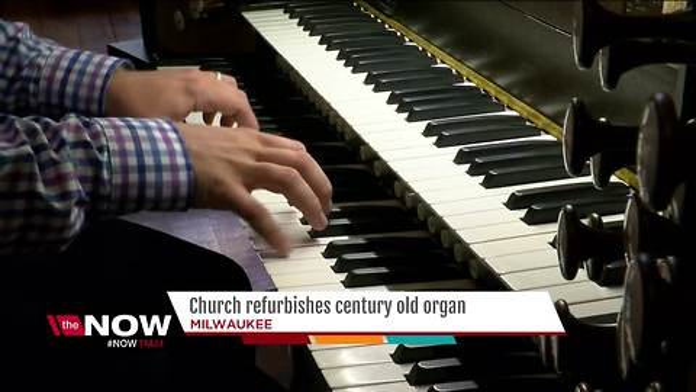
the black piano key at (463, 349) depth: 888 mm.
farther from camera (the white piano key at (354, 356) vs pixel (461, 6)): Pixel (461, 6).
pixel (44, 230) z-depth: 868 mm.
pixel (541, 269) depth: 895 mm.
